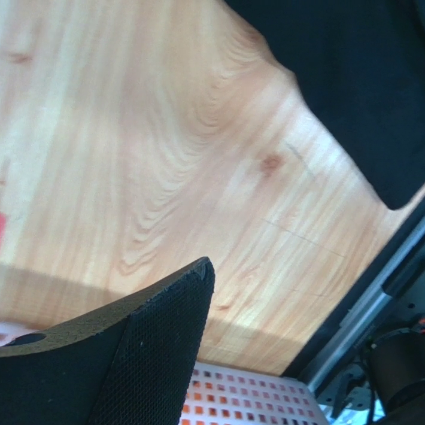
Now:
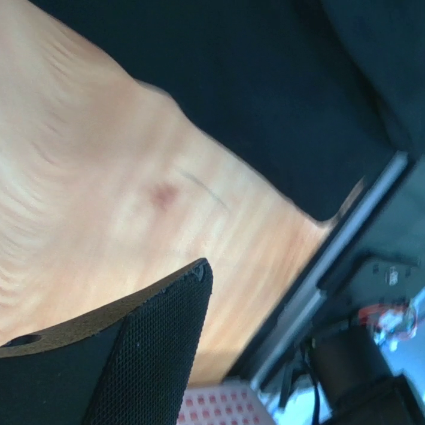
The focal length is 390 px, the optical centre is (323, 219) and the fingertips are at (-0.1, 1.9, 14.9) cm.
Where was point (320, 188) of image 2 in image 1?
[396, 175]
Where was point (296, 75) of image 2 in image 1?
[387, 70]
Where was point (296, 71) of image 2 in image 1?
[387, 67]
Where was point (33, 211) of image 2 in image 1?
[179, 162]
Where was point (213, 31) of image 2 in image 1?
[333, 30]
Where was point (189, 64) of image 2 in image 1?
[313, 52]
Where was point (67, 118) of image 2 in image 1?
[221, 91]
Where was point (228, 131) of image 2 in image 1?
[329, 110]
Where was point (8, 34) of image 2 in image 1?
[202, 23]
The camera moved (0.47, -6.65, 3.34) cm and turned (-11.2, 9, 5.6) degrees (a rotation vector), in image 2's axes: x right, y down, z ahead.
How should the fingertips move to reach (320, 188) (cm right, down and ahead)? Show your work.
Match in image 1: (396, 175)
Lens distortion: small
Without the rotation = (396, 175) rotated by (11.2, -9, -5.6) degrees = (327, 92)
Shift in y = 92 - 188 = -96 px
Pixels from centre = 92 - 219 = -127 px
Depth = (focal length × move down - pixels from centre × move ahead) / shift = (390 × (-6.65) - (-127) × 3.34) / (-96) = (-2593.5 - (-424.18)) / (-96) = -2169.32 / (-96) = 22.6 cm
Right of the camera = (x - centre x) × depth / focal length = (320 - 323) × 22.6 / 390 = -0.2 cm
Down from the camera = (y - centre y) × depth / focal length = (188 - 219) × 22.6 / 390 = -1.8 cm
From the fingertips = (right, down, depth) - fingertips = (-0.2, -1.8, 22.6) - (-0.1, 1.9, 14.9) = (-0.1, -3.7, 7.7) cm
Between the fingers? no
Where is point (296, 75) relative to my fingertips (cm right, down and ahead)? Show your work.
Match in image 1: (387, 70)
Lens distortion: small
Without the rotation = (387, 70) rotated by (11.2, -9, -5.6) degrees = (308, -27)
Shift in y = -27 - 75 = -102 px
Pixels from centre = -27 - 219 = -246 px
Depth = (focal length × move down - pixels from centre × move ahead) / shift = (390 × (-6.65) - (-246) × 3.34) / (-102) = (-2593.5 - (-821.64)) / (-102) = -1771.86 / (-102) = 17.4 cm
Right of the camera = (x - centre x) × depth / focal length = (296 - 323) × 17.4 / 390 = -1.2 cm
Down from the camera = (y - centre y) × depth / focal length = (75 - 219) × 17.4 / 390 = -6.4 cm
From the fingertips = (right, down, depth) - fingertips = (-1.2, -6.4, 17.4) - (-0.1, 1.9, 14.9) = (-1.1, -8.3, 2.5) cm
Between the fingers? no
